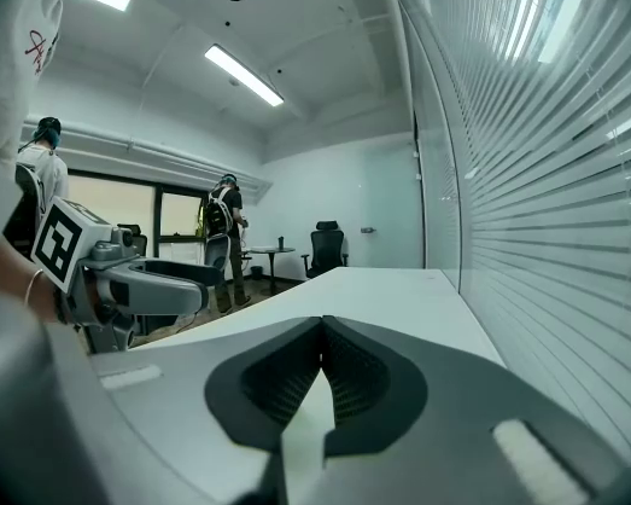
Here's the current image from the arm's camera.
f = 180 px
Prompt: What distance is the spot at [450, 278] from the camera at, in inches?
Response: 26.2 inches

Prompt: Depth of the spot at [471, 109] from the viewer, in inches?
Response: 11.7 inches

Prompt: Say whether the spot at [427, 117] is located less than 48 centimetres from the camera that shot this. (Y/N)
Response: N

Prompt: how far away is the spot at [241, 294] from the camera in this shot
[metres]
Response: 2.566 metres

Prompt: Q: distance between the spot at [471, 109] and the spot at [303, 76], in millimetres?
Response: 3113 millimetres

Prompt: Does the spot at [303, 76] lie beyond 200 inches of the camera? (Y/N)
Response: N

